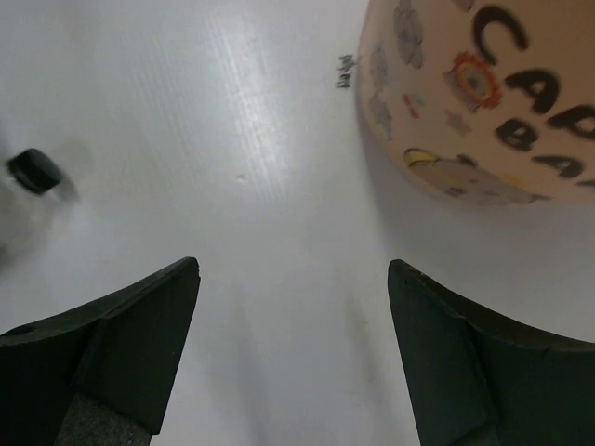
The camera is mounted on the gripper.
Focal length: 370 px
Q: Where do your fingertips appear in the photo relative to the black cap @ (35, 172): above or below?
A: below
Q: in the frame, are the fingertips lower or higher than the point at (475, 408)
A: higher
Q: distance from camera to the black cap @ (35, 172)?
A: approx. 25.0 centimeters
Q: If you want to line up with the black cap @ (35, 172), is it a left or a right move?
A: left
